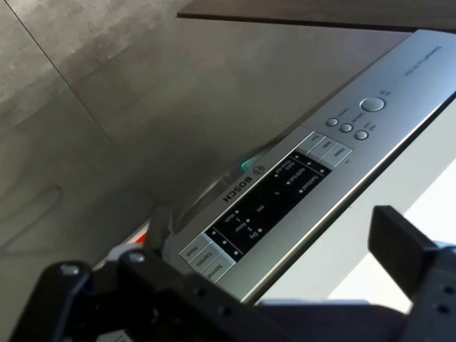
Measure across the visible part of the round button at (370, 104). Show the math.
Physical span: about 2.3 cm
Endpoints: (360, 104), (384, 104)
Span in pixels = 384 - 360 = 24 px
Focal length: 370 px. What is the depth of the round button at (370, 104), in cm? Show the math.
Distance = focal length * physical span / span in pixels = 370 * 2.3 / 24 = 35.5 cm
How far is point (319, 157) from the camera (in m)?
0.352
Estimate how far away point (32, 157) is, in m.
0.655
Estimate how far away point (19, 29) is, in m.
0.822
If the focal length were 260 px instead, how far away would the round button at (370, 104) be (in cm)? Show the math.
Distance = focal length * physical span / span in pixels = 260 * 2.3 / 24 = 24.9 cm
